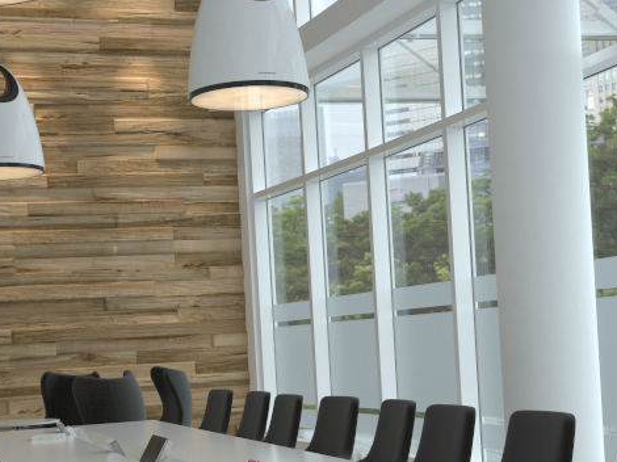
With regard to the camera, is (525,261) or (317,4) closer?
(525,261)

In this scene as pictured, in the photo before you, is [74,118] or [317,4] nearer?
[317,4]

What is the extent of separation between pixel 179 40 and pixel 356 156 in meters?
3.86

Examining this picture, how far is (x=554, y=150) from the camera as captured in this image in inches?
308

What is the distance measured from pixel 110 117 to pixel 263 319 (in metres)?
3.12

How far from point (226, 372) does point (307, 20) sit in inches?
174

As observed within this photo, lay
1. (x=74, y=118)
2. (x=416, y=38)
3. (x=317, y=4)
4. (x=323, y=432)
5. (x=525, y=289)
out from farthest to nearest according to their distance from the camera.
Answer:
(x=74, y=118), (x=317, y=4), (x=416, y=38), (x=525, y=289), (x=323, y=432)

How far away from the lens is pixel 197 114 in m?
14.8

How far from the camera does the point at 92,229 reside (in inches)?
561

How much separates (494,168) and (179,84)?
24.4 feet

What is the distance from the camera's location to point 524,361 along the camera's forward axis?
25.4ft

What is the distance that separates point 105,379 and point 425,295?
3.14m

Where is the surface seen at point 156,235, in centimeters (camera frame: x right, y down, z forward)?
(-188, 6, 1445)

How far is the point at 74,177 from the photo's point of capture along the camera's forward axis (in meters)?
14.2

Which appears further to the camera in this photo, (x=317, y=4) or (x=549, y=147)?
(x=317, y=4)

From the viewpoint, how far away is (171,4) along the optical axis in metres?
14.8

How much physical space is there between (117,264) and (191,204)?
1.21m

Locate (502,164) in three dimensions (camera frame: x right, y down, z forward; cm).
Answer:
(131, -44, 796)

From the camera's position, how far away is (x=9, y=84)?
36.8ft

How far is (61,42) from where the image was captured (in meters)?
14.4

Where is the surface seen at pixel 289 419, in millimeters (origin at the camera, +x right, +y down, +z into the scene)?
(-125, 1238, 7587)

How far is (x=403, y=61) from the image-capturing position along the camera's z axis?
11.4 metres

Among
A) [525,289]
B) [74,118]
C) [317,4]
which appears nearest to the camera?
[525,289]
